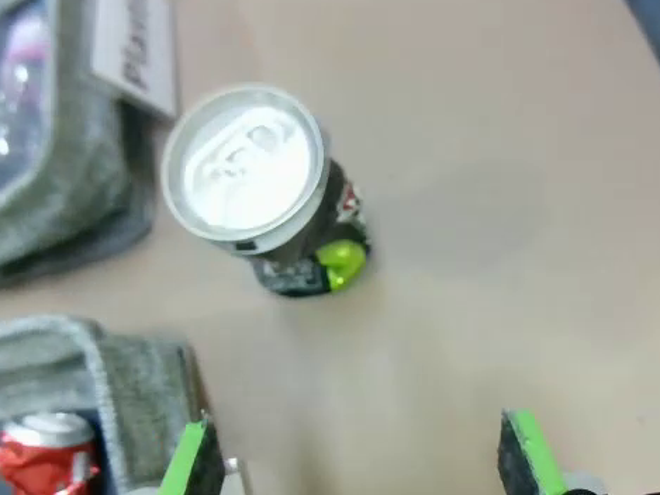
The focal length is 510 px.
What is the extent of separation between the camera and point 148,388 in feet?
0.696

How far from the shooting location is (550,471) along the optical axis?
0.098m

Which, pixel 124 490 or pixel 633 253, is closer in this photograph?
pixel 124 490

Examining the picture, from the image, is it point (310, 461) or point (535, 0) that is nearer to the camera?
point (310, 461)

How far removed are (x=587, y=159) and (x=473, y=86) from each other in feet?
0.268

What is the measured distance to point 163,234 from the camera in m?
0.296

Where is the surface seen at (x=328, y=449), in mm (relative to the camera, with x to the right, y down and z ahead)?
(-1, 103, 250)

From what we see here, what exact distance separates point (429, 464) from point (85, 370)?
19.1 cm

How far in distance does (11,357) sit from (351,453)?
0.177 m

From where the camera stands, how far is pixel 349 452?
248 mm

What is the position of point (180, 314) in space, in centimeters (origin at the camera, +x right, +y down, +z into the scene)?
(-8.4, 3.7, 28.0)

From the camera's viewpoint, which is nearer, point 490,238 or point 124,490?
point 124,490

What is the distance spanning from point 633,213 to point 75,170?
30.1 centimetres

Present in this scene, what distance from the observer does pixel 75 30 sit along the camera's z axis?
0.235 meters

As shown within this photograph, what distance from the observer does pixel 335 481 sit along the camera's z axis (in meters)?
0.245

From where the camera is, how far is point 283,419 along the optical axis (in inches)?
10.12

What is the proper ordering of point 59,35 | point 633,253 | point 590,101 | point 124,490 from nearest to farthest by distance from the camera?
point 124,490 → point 59,35 → point 633,253 → point 590,101

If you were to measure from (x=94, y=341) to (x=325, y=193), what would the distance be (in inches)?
4.25

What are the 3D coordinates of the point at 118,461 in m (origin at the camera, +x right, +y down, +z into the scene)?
(-0.082, 0.081, 0.175)

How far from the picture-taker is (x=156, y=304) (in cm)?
28.4

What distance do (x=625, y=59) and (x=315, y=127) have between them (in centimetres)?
26.0

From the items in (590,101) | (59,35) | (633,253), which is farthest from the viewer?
(590,101)

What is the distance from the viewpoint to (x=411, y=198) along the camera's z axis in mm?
282
